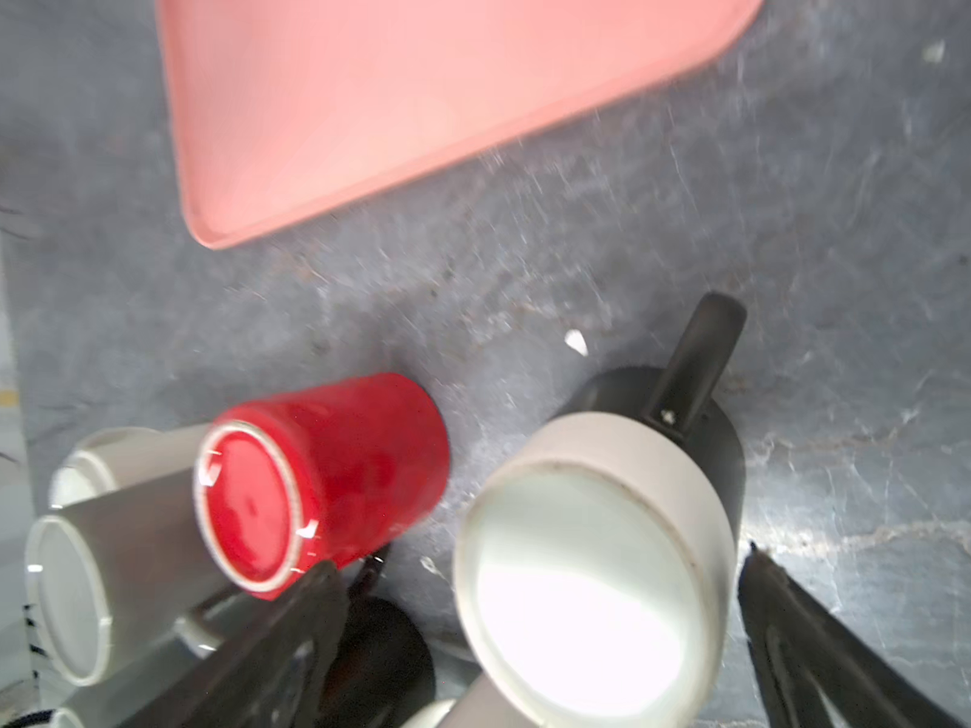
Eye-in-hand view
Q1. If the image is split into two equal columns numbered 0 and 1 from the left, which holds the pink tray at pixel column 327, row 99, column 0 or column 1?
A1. column 0

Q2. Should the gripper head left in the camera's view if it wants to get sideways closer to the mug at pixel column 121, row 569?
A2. yes

